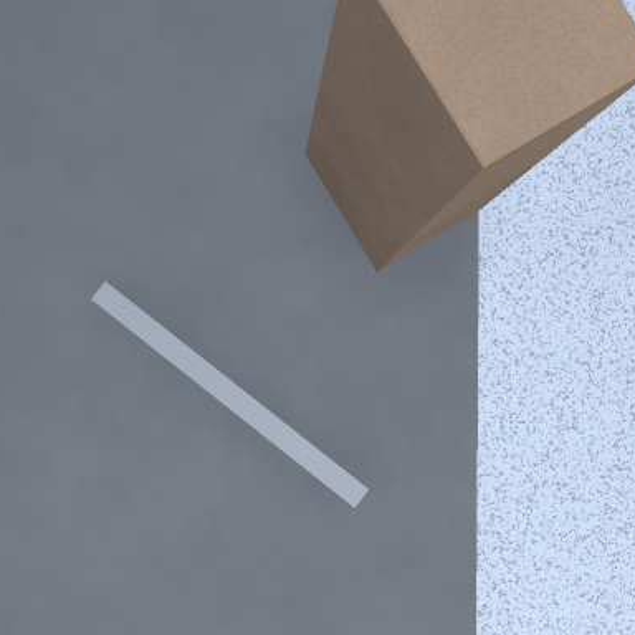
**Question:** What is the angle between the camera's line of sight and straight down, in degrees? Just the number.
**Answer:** 7

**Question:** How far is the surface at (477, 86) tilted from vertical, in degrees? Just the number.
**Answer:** 90

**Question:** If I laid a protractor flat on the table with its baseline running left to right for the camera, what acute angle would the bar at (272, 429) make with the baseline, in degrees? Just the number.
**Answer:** 38

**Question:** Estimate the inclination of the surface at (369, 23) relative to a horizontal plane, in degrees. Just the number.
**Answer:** 90

